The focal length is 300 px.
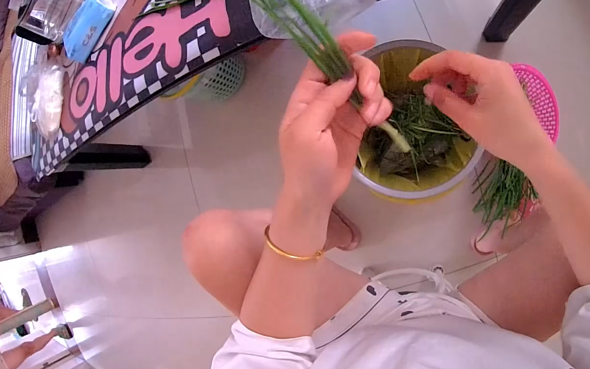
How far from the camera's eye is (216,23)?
36.3 cm

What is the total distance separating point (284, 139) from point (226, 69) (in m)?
0.587

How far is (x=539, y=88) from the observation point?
21.29 inches

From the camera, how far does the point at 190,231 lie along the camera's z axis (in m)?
0.363

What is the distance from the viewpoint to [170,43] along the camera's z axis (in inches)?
15.33

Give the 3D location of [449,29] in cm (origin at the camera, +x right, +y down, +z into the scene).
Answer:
(66.8, -69.3, 108.1)

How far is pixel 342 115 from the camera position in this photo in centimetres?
24.5

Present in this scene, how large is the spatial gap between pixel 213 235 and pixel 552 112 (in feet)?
2.596

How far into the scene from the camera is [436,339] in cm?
28.6

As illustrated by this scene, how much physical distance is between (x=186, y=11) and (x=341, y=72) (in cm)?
31.2

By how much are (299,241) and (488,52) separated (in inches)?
29.66

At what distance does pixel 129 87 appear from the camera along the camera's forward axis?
16.61 inches

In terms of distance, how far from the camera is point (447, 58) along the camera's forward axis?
0.722 ft

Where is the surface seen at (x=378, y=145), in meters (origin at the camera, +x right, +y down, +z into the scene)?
(0.173, -0.081, 0.609)

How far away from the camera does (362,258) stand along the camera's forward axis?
29.64 inches

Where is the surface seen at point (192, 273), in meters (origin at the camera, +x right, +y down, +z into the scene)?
(-0.131, 0.110, 0.350)

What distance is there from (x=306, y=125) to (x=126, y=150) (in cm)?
99.1
